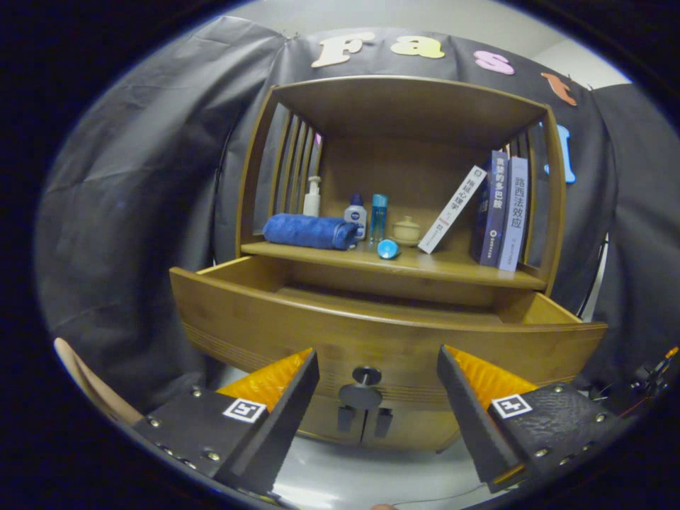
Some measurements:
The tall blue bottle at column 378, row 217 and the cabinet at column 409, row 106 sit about 33.3 cm from each other.
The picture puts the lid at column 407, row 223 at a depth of 56.1 cm.
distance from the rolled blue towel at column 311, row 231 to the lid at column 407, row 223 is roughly 26.4 cm
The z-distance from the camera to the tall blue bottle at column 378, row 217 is 58.8 cm.
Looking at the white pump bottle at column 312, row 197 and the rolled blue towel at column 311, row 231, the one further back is the white pump bottle.
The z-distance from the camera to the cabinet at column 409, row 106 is 40.2 cm.
